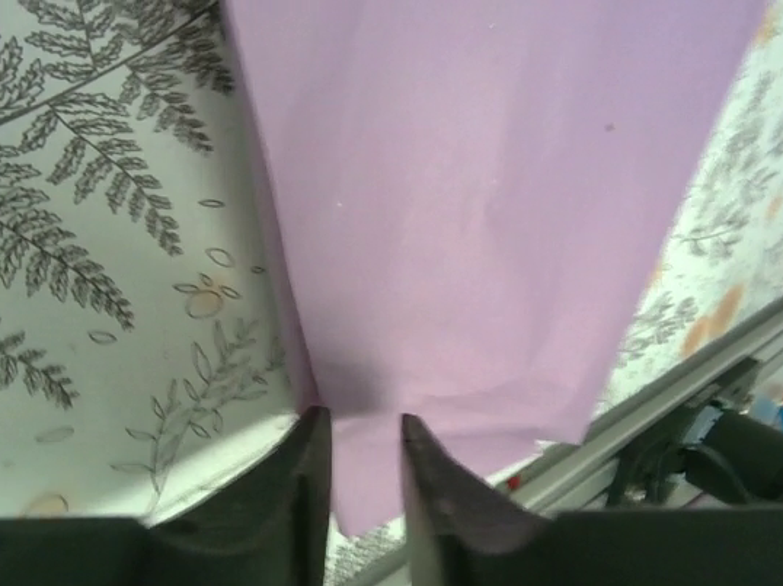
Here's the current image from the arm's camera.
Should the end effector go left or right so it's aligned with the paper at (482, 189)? right
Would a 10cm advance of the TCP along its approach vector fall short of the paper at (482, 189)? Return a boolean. false
